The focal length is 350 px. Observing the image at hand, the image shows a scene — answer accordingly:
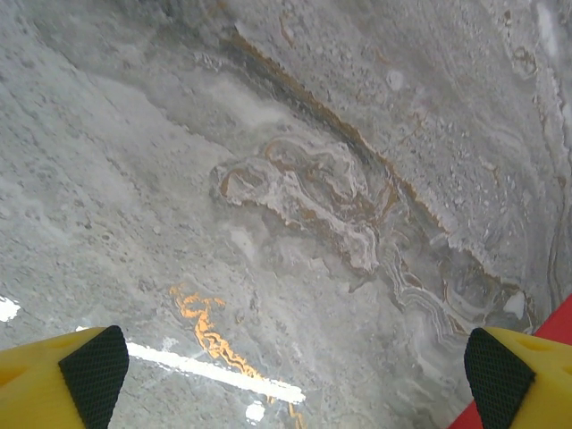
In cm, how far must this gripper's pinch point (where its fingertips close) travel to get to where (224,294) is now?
8.6

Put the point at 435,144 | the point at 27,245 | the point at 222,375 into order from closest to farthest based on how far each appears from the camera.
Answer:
the point at 27,245, the point at 222,375, the point at 435,144

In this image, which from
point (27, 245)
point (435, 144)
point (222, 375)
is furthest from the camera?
point (435, 144)

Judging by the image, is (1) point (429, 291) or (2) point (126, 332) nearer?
(2) point (126, 332)

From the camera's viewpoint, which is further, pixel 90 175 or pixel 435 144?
pixel 435 144

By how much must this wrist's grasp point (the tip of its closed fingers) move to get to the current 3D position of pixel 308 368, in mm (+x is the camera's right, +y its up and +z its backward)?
(9, -51, -102)

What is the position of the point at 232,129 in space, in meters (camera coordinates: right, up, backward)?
(-0.026, 0.039, -0.161)

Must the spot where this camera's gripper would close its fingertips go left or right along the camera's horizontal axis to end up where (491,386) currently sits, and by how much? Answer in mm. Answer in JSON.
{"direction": "right", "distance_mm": 47}

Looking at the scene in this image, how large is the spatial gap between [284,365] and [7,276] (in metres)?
0.135

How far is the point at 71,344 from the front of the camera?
0.258 feet

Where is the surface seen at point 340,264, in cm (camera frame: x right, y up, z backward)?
(2.7, -2.7, -19.1)

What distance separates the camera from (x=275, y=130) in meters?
0.167

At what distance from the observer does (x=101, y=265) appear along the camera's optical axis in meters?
0.152

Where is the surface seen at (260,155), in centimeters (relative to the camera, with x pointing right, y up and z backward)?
(-1.4, 2.8, -16.7)

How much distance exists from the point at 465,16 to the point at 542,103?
8.0 cm

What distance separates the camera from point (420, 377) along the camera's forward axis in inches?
8.84

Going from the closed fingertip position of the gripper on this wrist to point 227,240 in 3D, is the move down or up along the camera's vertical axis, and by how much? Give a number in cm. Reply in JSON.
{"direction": "up", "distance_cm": 2.3}

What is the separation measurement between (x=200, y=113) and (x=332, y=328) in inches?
5.20

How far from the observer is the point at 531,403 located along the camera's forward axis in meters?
0.070

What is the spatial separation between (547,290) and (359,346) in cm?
15.6

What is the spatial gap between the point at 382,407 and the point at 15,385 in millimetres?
209

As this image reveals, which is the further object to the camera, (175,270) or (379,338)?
(379,338)

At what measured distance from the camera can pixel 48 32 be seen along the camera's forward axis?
13.2 centimetres

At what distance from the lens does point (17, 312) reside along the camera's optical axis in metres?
0.144

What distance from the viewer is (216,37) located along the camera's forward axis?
5.99 inches

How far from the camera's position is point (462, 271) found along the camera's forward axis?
222 mm

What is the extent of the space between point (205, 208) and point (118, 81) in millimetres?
63
